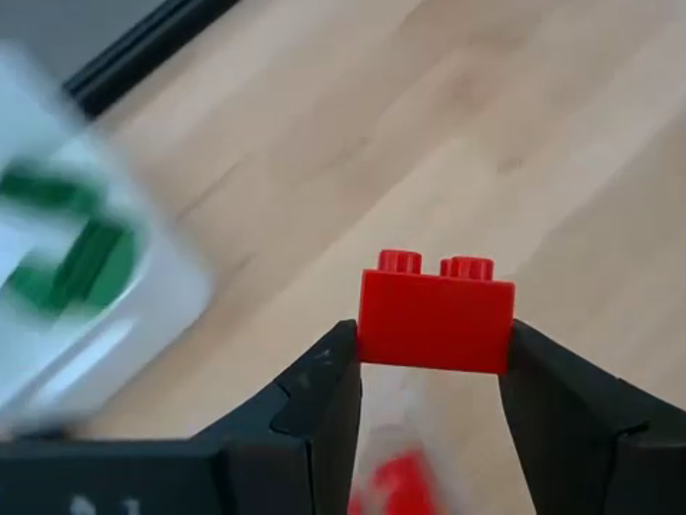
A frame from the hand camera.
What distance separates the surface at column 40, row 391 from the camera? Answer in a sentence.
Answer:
The distance between the lens and the surface at column 40, row 391 is 24.6 centimetres.
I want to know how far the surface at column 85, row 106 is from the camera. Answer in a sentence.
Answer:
The camera sees the surface at column 85, row 106 at a depth of 37.4 centimetres.
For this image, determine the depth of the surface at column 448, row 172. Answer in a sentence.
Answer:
In this image, the depth of the surface at column 448, row 172 is roughly 30.7 centimetres.
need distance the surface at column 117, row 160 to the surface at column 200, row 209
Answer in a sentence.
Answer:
The distance of the surface at column 117, row 160 from the surface at column 200, row 209 is about 8.1 centimetres.
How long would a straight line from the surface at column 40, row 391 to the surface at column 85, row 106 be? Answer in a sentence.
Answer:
The real-world distance between the surface at column 40, row 391 and the surface at column 85, row 106 is approximately 22.9 centimetres.
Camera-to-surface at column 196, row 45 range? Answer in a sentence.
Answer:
The distance from the camera to the surface at column 196, row 45 is 37.8 centimetres.
